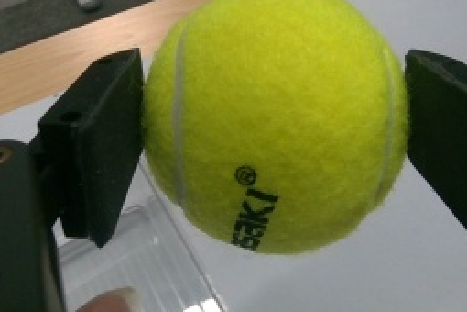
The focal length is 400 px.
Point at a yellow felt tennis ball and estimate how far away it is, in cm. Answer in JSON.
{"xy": [275, 120], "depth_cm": 8.3}
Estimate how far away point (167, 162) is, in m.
0.097
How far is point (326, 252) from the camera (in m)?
0.245
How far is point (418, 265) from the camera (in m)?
0.243
